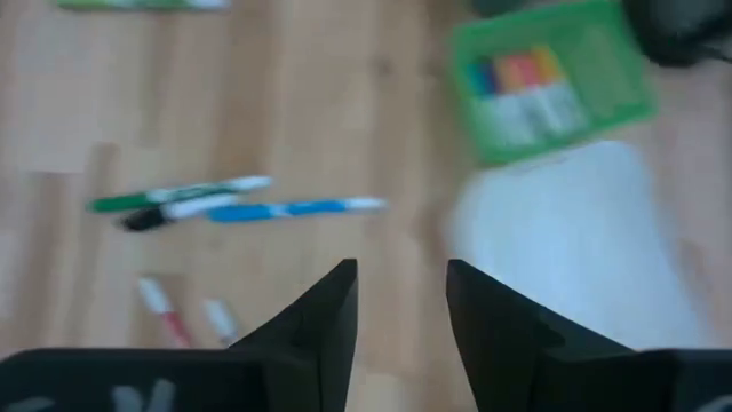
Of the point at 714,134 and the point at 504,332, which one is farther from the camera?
the point at 714,134

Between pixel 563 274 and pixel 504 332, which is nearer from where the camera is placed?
pixel 504 332

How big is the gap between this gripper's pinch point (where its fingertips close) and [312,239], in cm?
20.4

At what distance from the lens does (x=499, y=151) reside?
320 mm

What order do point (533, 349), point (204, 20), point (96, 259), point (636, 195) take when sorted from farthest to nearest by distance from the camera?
point (636, 195) → point (204, 20) → point (96, 259) → point (533, 349)

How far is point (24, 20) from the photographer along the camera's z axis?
0.298 m

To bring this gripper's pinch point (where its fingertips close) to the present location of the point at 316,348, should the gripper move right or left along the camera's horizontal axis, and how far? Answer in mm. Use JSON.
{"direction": "left", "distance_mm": 19}

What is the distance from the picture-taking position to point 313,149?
0.316m

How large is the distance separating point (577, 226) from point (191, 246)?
334 mm

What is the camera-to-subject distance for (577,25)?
0.334 metres

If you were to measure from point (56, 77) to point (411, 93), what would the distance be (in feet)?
0.957

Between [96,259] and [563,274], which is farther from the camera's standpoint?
[563,274]

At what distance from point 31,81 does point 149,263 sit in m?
0.174

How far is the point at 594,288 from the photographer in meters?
0.332

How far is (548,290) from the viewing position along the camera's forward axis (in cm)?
32.5

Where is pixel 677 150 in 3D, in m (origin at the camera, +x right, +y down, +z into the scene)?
(0.307, -0.057, 0.363)

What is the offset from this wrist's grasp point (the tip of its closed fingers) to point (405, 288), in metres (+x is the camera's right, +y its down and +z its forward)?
(0.022, 0.049, 0.200)

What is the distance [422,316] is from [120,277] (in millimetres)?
239

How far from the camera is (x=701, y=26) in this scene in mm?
355

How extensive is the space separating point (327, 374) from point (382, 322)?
0.810ft

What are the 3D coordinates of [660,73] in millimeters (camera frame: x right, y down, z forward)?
(298, -136, 373)

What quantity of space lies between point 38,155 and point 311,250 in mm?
224

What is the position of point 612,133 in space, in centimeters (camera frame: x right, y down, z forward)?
(23.8, -7.2, 35.6)

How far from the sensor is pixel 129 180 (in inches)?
11.51

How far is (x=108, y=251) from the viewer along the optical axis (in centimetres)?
28.3

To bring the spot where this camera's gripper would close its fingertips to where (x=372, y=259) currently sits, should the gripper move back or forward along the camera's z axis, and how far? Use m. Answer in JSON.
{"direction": "forward", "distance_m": 0.200}

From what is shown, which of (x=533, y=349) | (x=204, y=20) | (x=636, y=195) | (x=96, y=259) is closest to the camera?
(x=533, y=349)
